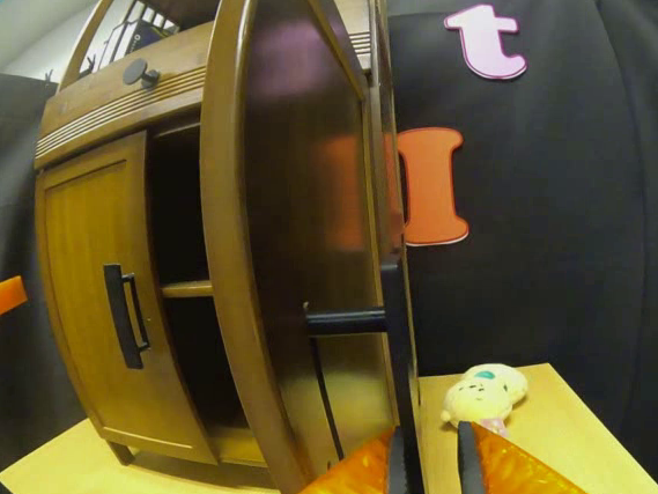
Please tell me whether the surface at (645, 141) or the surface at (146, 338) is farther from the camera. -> the surface at (645, 141)
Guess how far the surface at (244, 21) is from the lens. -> ~11 cm
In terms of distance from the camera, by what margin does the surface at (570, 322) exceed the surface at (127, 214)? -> ~32 cm
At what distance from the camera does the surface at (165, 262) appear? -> ~43 cm
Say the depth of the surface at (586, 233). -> ~69 cm
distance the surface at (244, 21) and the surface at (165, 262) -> ~38 cm
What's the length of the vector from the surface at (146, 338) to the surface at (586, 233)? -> ~87 cm
